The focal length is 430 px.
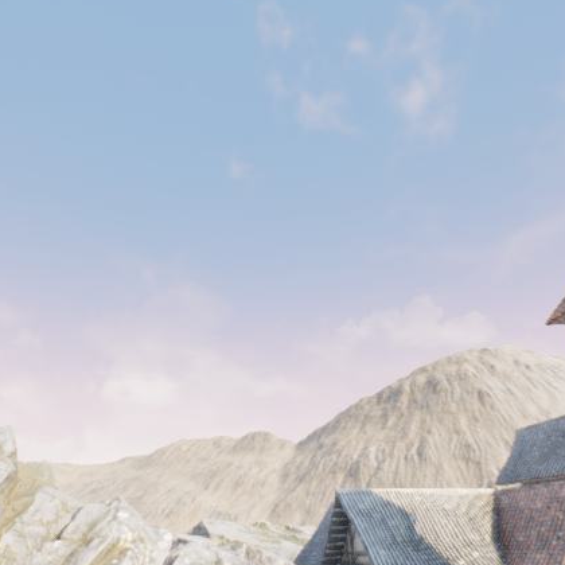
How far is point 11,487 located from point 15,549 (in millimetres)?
4751

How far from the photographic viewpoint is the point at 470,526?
1707 centimetres

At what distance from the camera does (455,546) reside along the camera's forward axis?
1590cm

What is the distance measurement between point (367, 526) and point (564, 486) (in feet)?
24.8

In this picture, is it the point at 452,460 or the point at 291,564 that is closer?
the point at 291,564

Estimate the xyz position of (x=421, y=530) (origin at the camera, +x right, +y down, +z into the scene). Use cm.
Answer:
(543, 988, 1637)

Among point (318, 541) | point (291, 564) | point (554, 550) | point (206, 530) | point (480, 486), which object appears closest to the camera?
point (554, 550)

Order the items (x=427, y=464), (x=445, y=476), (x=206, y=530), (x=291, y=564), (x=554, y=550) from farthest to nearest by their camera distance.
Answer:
(x=427, y=464) → (x=445, y=476) → (x=206, y=530) → (x=291, y=564) → (x=554, y=550)

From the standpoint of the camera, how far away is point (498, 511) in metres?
18.2

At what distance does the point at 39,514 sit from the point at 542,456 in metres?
30.1

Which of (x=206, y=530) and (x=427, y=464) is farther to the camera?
(x=427, y=464)

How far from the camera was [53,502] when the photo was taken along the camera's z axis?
27.3 metres

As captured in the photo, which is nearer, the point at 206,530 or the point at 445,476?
the point at 206,530

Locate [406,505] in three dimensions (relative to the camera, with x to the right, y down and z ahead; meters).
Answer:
(5.13, 9.39, 17.40)

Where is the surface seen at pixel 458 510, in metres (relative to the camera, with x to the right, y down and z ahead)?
(7.37, 9.77, 17.80)

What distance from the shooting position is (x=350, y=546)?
17.2 meters

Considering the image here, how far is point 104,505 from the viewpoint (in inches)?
1060

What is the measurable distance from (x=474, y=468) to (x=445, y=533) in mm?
65197

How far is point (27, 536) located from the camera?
2410cm

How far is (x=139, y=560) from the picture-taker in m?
23.6

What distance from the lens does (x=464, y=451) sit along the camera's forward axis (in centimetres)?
7695

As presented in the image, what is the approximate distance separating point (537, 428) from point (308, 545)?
46.3 ft

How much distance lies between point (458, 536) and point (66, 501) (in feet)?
85.0
